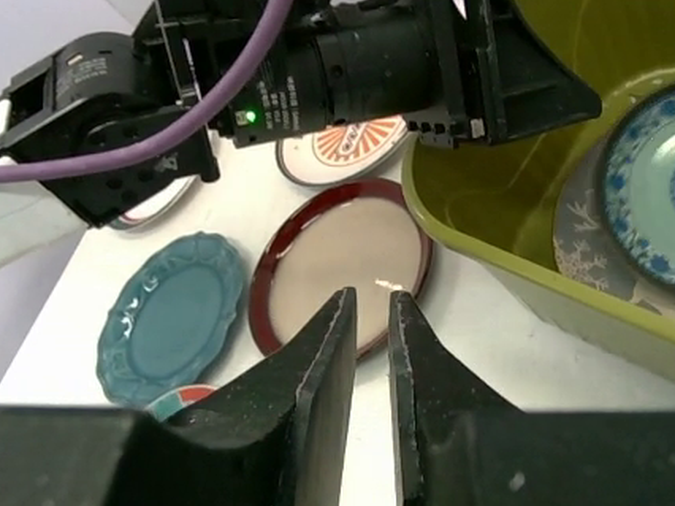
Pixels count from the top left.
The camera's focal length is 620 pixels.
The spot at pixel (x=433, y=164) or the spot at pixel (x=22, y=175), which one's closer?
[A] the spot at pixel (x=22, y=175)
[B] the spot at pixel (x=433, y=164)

[A]

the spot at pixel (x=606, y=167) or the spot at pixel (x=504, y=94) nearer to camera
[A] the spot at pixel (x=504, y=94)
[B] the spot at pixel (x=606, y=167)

[A]

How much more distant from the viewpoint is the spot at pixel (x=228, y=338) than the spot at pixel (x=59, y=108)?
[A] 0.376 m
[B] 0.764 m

[A]

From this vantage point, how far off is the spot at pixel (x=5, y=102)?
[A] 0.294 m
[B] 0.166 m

[A]

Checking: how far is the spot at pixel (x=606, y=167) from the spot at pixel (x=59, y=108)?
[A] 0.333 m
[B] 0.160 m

[A]

